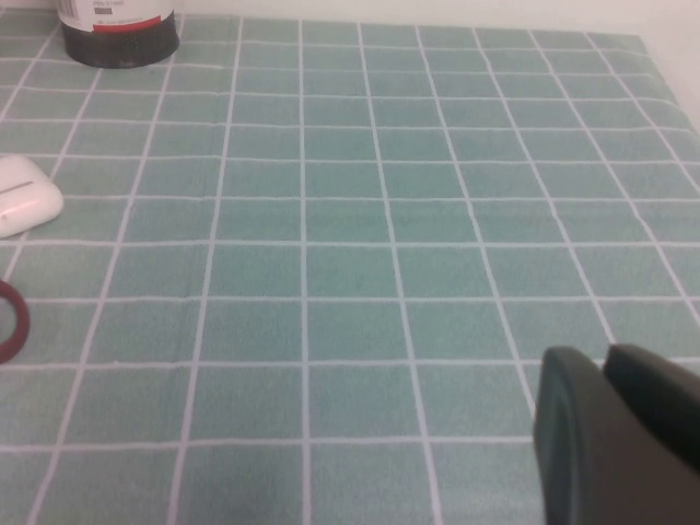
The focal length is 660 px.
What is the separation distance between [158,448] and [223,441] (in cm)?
2.5

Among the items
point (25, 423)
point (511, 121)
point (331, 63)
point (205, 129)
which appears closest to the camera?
point (25, 423)

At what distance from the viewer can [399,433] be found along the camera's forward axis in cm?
26.4

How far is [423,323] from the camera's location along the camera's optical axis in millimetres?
308

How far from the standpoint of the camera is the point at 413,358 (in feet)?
0.962

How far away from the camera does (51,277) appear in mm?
315

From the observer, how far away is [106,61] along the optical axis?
45.7 cm

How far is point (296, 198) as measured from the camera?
37.1 cm

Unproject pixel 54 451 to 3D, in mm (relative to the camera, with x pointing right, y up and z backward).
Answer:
(-108, -68, -250)

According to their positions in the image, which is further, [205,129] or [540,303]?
[205,129]

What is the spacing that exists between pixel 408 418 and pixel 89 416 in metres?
0.127

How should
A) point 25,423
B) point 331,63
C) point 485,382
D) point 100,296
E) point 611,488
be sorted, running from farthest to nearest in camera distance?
point 331,63 → point 100,296 → point 485,382 → point 25,423 → point 611,488

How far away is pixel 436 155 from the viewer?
41.0 centimetres

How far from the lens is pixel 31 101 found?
425 mm

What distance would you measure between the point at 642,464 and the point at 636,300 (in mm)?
277

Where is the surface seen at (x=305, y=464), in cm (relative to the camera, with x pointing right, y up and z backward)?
(-1.3, -7.4, -25.2)

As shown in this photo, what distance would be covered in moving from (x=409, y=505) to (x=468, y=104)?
0.302 meters

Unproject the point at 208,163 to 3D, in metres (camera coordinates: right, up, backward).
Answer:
(-0.078, 0.063, -0.389)

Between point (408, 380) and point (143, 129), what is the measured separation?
0.238m

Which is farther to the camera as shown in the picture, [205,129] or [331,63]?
[331,63]

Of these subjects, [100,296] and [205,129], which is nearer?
[100,296]

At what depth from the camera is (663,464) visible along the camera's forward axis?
0.251ft

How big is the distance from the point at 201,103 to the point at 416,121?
14.2 cm
